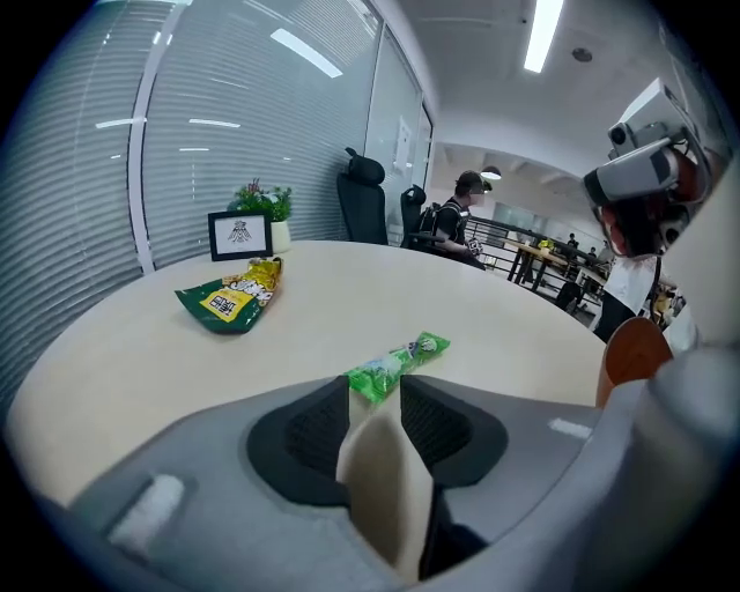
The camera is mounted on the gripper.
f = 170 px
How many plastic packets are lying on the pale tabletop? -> There are two plastic packets lying on the tabletop.
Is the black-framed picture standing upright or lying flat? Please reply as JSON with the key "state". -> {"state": "upright"}
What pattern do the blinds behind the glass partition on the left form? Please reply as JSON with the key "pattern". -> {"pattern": "horizontal stripes"}
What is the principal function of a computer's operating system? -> An operating system manages the computer's hardware and provides services on which other programs run.
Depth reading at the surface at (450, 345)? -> 7.0 in
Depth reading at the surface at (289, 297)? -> 9.1 in
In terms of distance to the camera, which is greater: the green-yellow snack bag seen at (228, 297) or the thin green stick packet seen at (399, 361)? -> The green-yellow snack bag
